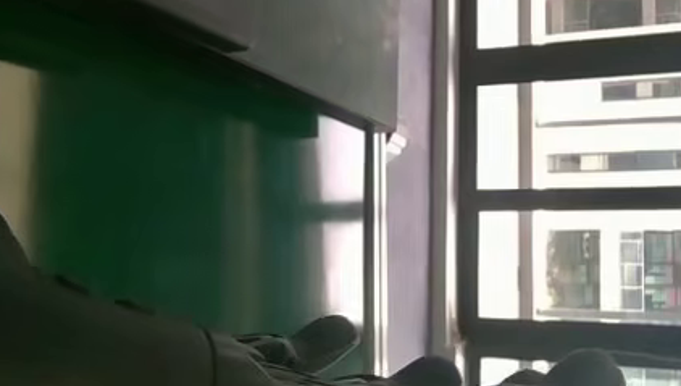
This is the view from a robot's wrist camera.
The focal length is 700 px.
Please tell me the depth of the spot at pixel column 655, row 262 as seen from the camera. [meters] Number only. 2.02
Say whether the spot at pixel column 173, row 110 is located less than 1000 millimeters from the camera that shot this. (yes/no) yes
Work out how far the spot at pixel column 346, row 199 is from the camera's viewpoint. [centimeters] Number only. 70
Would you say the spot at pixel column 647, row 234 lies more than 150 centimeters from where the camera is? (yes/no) yes
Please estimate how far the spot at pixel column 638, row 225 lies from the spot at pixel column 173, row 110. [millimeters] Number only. 1893
